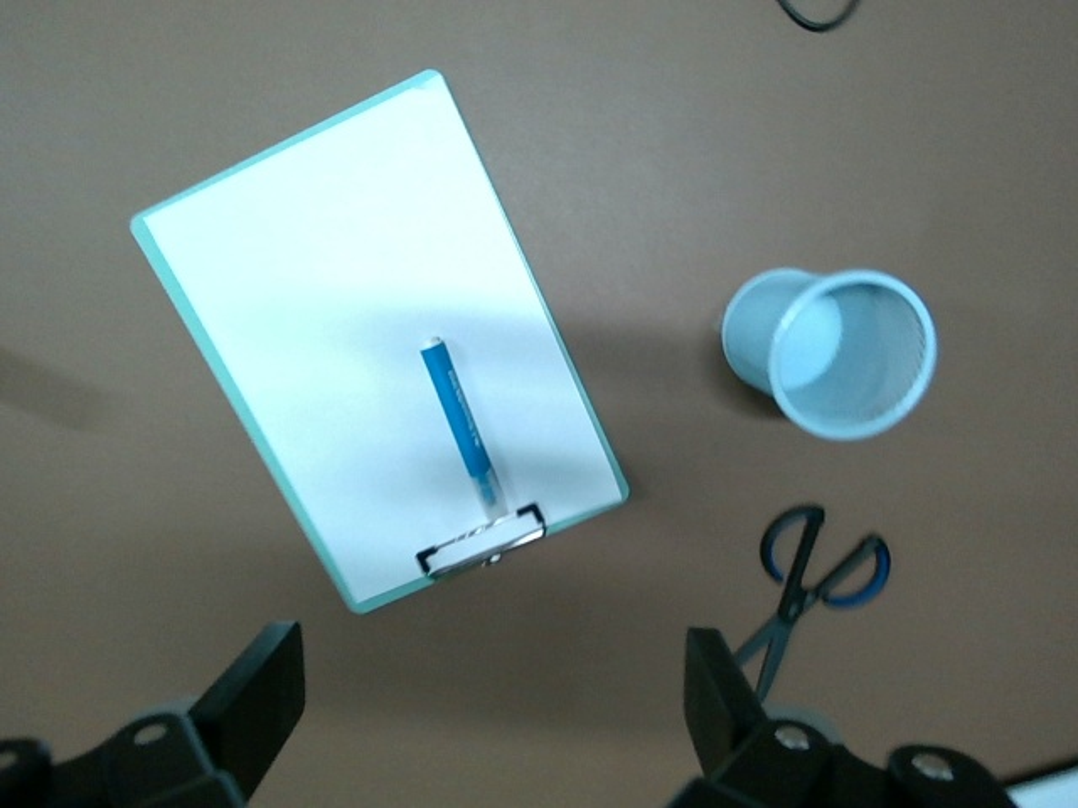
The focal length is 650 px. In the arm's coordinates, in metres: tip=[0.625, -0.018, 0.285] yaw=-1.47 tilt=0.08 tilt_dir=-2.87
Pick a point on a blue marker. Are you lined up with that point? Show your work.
Blue marker: pixel (435, 354)
Spot straight below the gripper: (516, 411)
Error right in the picture ≈ -0.052 m
Error up in the picture ≈ 0.041 m
Picture right, in the arm's axes = (cos(yaw), sin(yaw)) = (cos(-1.47), sin(-1.47)) = (0.101, -0.995)
Picture up, in the arm's axes = (-sin(yaw), cos(yaw)) = (0.995, 0.101)
Move = error right × picture right + error up × picture up = -0.052 × (0.101, -0.995) + 0.041 × (0.995, 0.101) = (0.036, 0.056) m
Target = tip + move = (0.625, -0.018) + (0.036, 0.056) = (0.661, 0.038) m
Length of the move = √(0.036² + 0.056²) = 0.067 m
Lined up (within 0.02 m)? 0.067 ≥ 0.02, so no
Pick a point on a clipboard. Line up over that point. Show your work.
Clipboard: pixel (357, 243)
Spot straight below the gripper: (516, 411)
Error right in the picture ≈ -0.101 m
Error up in the picture ≈ 0.113 m
Picture right, in the arm's axes = (cos(yaw), sin(yaw)) = (cos(-1.47), sin(-1.47)) = (0.101, -0.995)
Picture up, in the arm's axes = (-sin(yaw), cos(yaw)) = (0.995, 0.101)
Move = error right × picture right + error up × picture up = -0.101 × (0.101, -0.995) + 0.113 × (0.995, 0.101) = (0.102, 0.112) m
Target = tip + move = (0.625, -0.018) + (0.102, 0.112) = (0.727, 0.094) m
Length of the move = √(0.102² + 0.112²) = 0.151 m
Lined up before moving (within 0.02 m)? 0.151 ≥ 0.02, so no
